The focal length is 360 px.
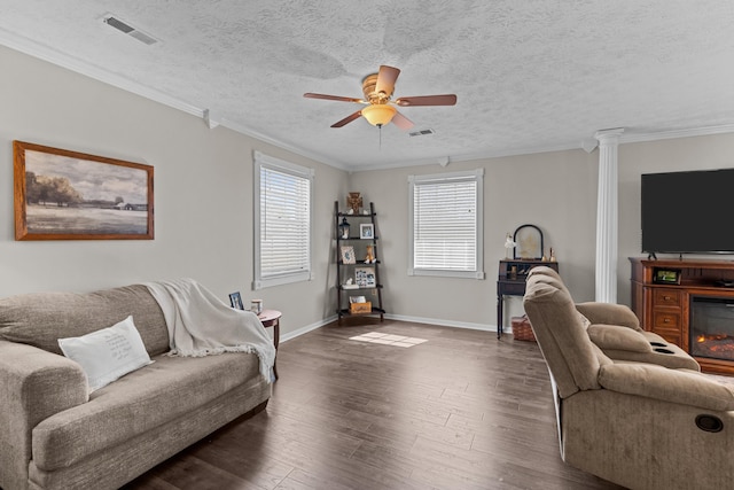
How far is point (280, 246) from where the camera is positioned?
4.66 m

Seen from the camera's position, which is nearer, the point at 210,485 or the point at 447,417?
the point at 210,485

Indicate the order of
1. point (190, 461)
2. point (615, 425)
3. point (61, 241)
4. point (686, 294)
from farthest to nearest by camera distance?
point (686, 294) > point (61, 241) > point (190, 461) > point (615, 425)

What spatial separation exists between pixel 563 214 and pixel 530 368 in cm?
221

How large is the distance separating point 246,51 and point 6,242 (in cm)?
196

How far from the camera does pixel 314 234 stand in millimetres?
5289

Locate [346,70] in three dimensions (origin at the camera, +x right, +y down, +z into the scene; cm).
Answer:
(-15, -127, 264)

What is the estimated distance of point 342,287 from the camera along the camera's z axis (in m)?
5.61

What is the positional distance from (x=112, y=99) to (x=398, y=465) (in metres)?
3.34

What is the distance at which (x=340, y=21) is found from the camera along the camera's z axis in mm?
2074

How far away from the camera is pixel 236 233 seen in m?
3.99

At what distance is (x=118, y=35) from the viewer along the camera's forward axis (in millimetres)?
2230

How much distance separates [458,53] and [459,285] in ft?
11.8

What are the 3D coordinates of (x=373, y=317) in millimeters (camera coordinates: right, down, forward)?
(99, 1129, 5645)

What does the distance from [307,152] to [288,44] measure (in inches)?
107

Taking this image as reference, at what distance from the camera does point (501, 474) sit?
200 cm

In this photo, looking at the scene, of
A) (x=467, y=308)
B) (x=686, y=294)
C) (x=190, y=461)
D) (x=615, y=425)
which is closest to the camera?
(x=615, y=425)

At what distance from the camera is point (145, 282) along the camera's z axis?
2.98m

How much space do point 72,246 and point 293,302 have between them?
262cm

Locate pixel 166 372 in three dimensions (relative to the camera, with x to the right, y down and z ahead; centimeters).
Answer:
(-122, 78, 221)

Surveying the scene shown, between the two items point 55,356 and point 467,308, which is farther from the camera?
point 467,308

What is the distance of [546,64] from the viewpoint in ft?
8.47

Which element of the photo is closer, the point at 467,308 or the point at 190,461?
the point at 190,461
